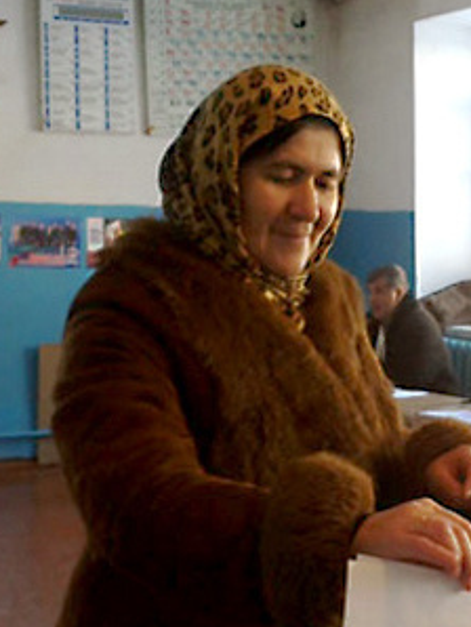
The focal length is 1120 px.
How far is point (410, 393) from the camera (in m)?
4.801
